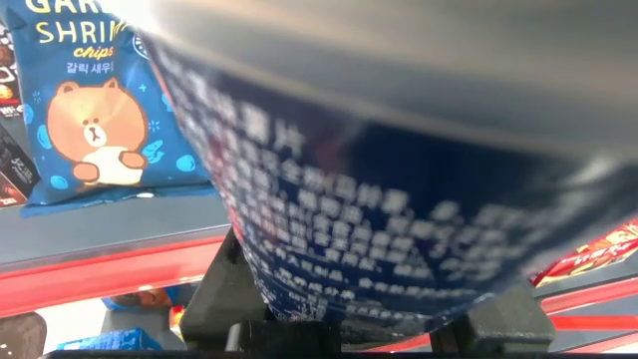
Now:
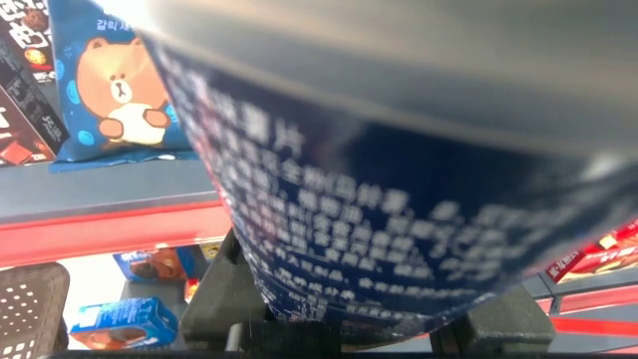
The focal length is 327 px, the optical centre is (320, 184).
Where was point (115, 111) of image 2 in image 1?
[89, 155]
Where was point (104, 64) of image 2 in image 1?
[75, 108]
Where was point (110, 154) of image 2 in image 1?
[85, 195]
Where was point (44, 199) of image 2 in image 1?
[16, 248]
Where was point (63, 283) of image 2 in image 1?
[39, 334]
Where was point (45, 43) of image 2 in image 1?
[11, 77]
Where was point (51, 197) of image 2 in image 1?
[24, 245]
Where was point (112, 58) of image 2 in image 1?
[84, 102]
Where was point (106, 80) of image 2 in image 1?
[78, 125]
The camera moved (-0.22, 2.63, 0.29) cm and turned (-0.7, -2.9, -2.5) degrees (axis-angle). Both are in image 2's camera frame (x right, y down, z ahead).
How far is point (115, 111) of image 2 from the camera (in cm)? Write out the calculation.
Same point in image 1: (89, 155)
Lens distortion: small
With the camera's turn undone = (89, 155) rotated by (0.7, 2.9, 2.5) degrees = (114, 143)
Disparity in y = 143 - 111 = 32 px
Pixels from centre = 143 - 184 = -41 px
Depth = (focal length * move down - pixels from centre * move ahead) / disparity = (327 * 2.63 - (-41) * 0.29) / 32 = (860.01 - (-11.89)) / 32 = 871.9 / 32 = 27.2 cm
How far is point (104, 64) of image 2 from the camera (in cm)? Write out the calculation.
Same point in image 1: (75, 108)
Lens distortion: small
With the camera's turn undone = (75, 108) rotated by (0.7, 2.9, 2.5) degrees = (103, 97)
Disparity in y = 97 - 64 = 33 px
Pixels from centre = 97 - 184 = -87 px
Depth = (focal length * move down - pixels from centre * move ahead) / disparity = (327 * 2.63 - (-87) * 0.29) / 33 = (860.01 - (-25.23)) / 33 = 885.24 / 33 = 26.8 cm
